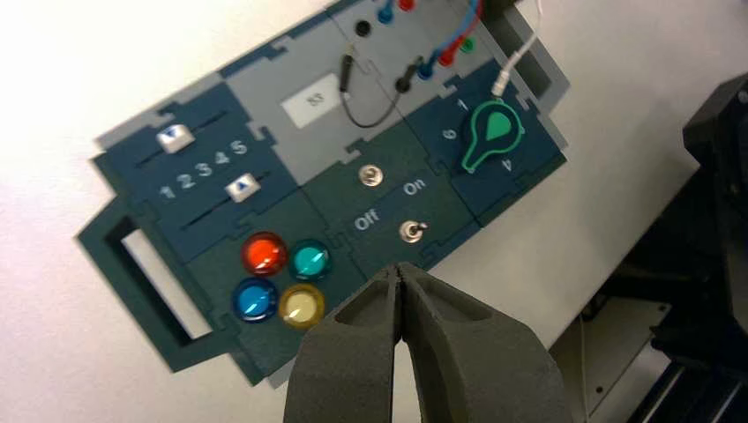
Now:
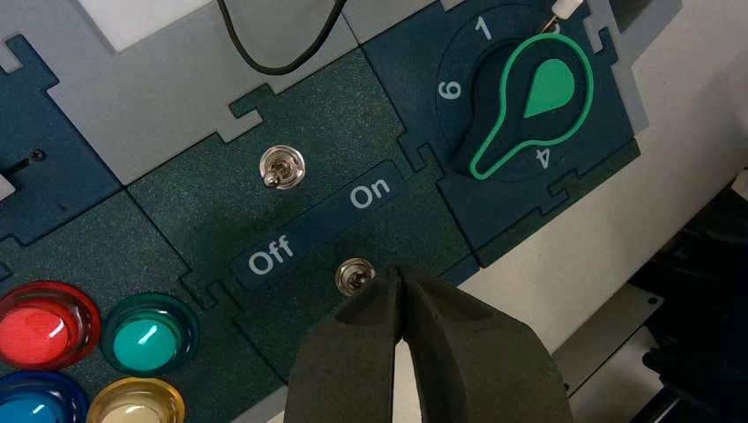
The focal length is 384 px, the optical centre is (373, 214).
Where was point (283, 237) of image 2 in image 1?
[372, 210]
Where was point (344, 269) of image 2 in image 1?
[405, 226]
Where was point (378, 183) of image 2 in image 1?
[418, 181]
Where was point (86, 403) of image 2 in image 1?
[278, 297]
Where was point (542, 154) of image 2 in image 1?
[505, 163]
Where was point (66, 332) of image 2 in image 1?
[275, 253]
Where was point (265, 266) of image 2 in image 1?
[364, 225]
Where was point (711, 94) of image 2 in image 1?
[638, 131]
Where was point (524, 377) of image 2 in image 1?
on the gripper
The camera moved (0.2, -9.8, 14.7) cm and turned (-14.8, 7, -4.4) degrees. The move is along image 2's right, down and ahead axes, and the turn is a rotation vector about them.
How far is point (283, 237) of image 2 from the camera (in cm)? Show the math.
Match in image 1: (372, 210)
Lens distortion: small
With the camera's turn undone = (372, 210) rotated by (14.8, -7, 4.4) degrees = (328, 106)
Shift in y = 106 − 237 = -131 px
Pixels from centre = 106 − 214 = -108 px
Depth = (focal length × move down − pixels from centre × move ahead) / shift = (384 × (-9.8) − (-108) × 14.7) / (-131) = (-3763.2 − (-1587.6)) / (-131) = -2175.6 / (-131) = 16.6 cm
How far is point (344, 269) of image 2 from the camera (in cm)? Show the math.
Match in image 1: (405, 226)
Lens distortion: small
With the camera's turn undone = (405, 226) rotated by (14.8, -7, 4.4) degrees = (361, 126)
Shift in y = 126 − 269 = -143 px
Pixels from centre = 126 − 214 = -88 px
Depth = (focal length × move down − pixels from centre × move ahead) / shift = (384 × (-9.8) − (-88) × 14.7) / (-143) = (-3763.2 − (-1293.6)) / (-143) = -2469.6 / (-143) = 17.3 cm
